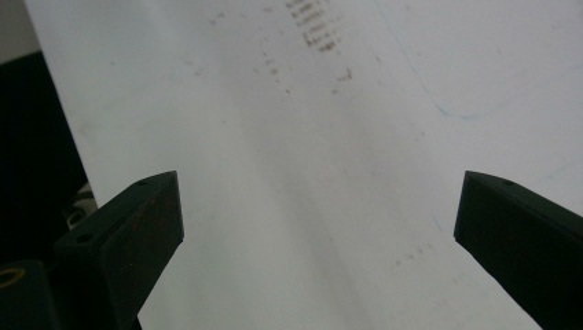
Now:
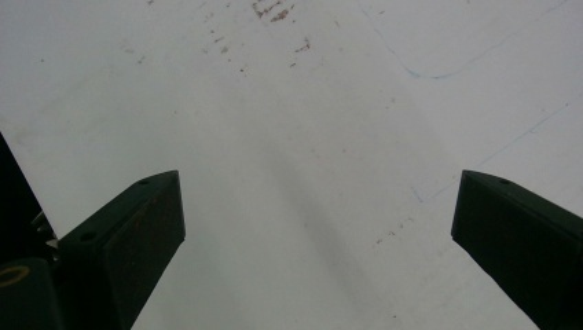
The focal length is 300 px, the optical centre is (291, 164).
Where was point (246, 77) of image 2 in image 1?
[291, 98]
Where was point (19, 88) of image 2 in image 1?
[89, 85]
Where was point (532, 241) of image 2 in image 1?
on the gripper
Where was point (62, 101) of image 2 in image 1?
[124, 100]
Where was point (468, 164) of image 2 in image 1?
hidden
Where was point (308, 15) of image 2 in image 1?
[352, 49]
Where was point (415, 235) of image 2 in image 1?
[433, 262]
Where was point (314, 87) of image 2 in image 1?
[351, 113]
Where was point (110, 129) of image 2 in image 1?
[163, 130]
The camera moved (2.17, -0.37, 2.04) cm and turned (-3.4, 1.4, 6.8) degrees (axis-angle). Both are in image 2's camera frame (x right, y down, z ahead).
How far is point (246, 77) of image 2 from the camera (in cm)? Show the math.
Same point in image 1: (291, 98)
Lens distortion: small
Without the rotation = (291, 98) rotated by (3.4, -1.4, -6.8) degrees = (275, 80)
Disparity in x = 275 - 246 = 29 px
Pixels from centre = 275 - 291 = -16 px
Depth = (focal length × move right - pixels from centre × move ahead) / disparity = (300 × 2.17 - (-16) × 2.04) / 29 = (651 - (-32.64)) / 29 = 683.64 / 29 = 23.6 cm
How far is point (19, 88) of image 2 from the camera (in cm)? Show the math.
Same point in image 1: (89, 85)
Lens distortion: small
Without the rotation = (89, 85) rotated by (3.4, -1.4, -6.8) degrees = (66, 90)
Disparity in x = 66 - 19 = 47 px
Pixels from centre = 66 - 291 = -225 px
Depth = (focal length × move right - pixels from centre × move ahead) / disparity = (300 × 2.17 - (-225) × 2.04) / 47 = (651 - (-459)) / 47 = 1110 / 47 = 23.6 cm
